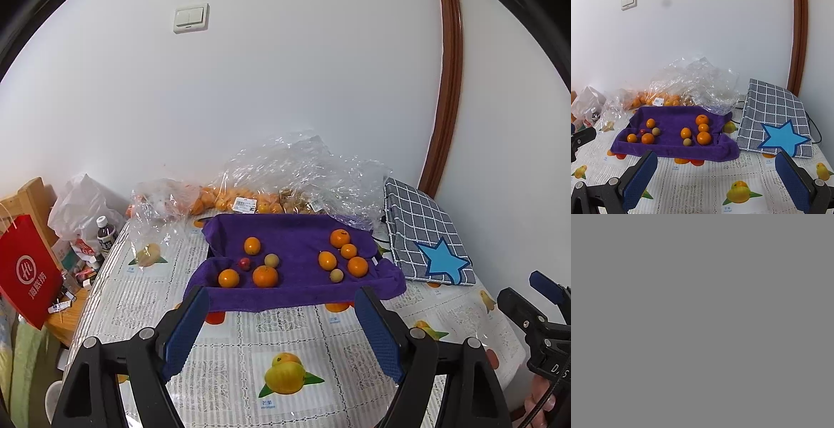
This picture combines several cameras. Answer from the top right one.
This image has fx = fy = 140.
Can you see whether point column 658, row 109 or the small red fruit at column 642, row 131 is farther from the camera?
Point column 658, row 109 is farther.
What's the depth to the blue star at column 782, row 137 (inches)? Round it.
The depth is 14 inches.
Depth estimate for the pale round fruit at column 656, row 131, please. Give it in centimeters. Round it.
I'd say 44 centimeters.
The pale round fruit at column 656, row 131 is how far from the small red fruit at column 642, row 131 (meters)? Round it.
I'd say 0.05 meters.
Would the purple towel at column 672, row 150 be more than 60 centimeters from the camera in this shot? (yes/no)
No
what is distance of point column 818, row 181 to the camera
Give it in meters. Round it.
Depth: 0.05 meters.
